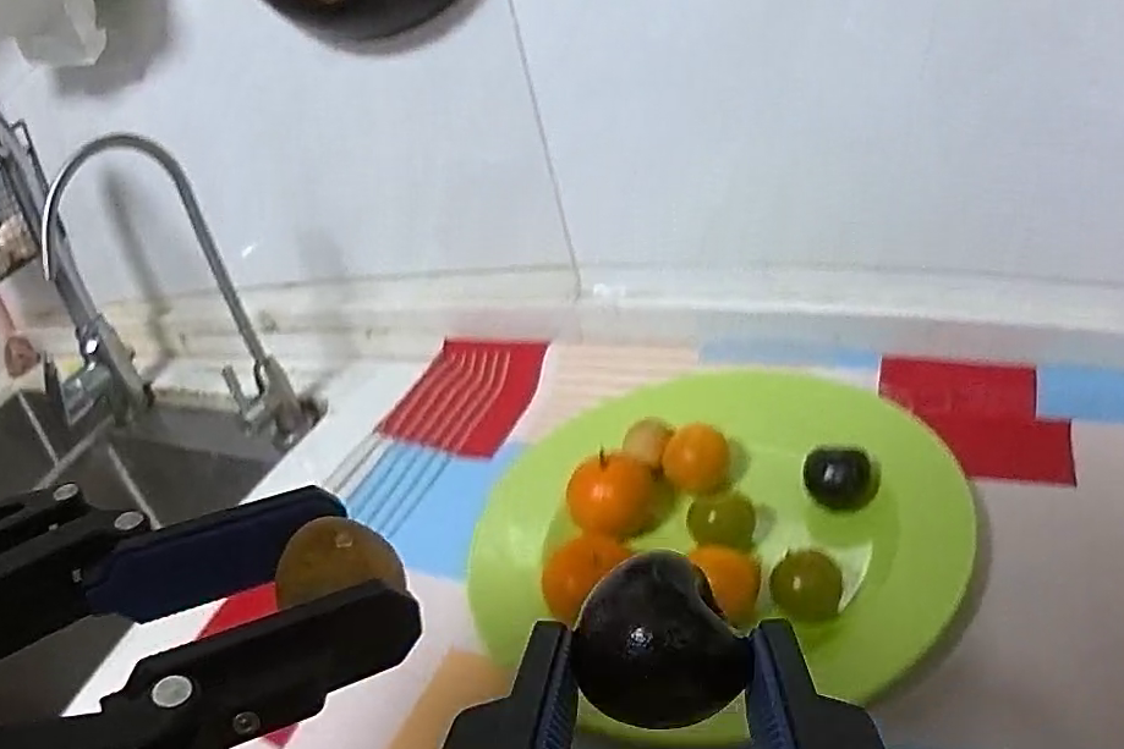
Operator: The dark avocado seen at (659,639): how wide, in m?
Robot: That'd be about 0.025 m.
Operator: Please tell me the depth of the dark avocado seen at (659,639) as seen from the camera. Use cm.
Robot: That's 10.8 cm.
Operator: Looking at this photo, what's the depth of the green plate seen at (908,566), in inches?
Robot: About 11.3 in.
